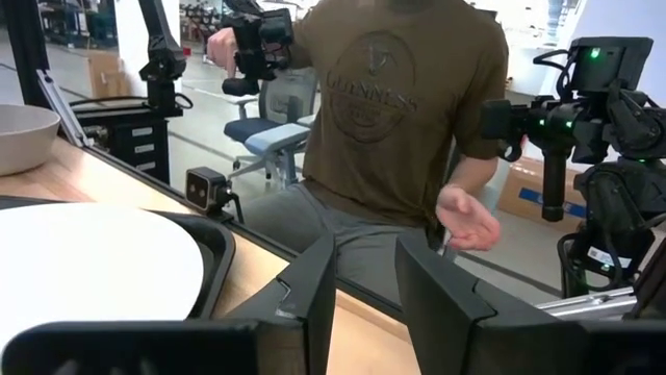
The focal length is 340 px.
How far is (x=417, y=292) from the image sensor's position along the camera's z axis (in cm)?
8.4

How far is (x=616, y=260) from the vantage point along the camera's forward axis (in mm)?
387

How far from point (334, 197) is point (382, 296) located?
14.38 inches

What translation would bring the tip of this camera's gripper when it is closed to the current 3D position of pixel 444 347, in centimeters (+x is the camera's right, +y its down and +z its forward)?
(1.3, 1.4, -4.0)

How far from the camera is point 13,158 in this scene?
443mm

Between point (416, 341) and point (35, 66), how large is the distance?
79.3 cm

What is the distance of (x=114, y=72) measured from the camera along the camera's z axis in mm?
3625

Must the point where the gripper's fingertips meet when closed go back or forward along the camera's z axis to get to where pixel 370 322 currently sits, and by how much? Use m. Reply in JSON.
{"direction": "forward", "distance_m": 0.183}

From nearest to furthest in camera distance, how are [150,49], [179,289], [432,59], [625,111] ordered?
[179,289]
[625,111]
[432,59]
[150,49]

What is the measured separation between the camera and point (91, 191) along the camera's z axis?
17.49 inches

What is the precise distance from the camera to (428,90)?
1.815 feet

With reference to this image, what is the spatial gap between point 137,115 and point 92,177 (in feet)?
1.040

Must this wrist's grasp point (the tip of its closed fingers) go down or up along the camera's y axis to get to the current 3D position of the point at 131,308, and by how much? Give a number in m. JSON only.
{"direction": "down", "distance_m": 0.073}

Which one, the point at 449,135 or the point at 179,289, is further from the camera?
the point at 449,135

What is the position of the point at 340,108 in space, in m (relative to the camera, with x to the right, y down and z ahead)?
(0.009, -0.151, 0.621)

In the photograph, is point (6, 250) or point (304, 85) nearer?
point (6, 250)

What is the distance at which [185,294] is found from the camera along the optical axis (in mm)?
273

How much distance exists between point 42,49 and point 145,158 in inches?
10.60

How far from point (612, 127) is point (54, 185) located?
0.702 metres

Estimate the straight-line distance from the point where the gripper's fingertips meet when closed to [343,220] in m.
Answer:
0.551

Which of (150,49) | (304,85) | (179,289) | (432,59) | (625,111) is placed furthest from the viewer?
(304,85)

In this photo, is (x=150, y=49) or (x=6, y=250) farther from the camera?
(x=150, y=49)

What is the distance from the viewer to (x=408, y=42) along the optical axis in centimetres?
55.0

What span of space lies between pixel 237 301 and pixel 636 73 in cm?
50.3

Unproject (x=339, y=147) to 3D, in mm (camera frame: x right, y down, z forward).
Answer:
(7, -83, 646)

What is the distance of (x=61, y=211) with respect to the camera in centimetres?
33.5

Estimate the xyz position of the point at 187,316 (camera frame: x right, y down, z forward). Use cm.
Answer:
(-11.9, 10.1, 27.0)
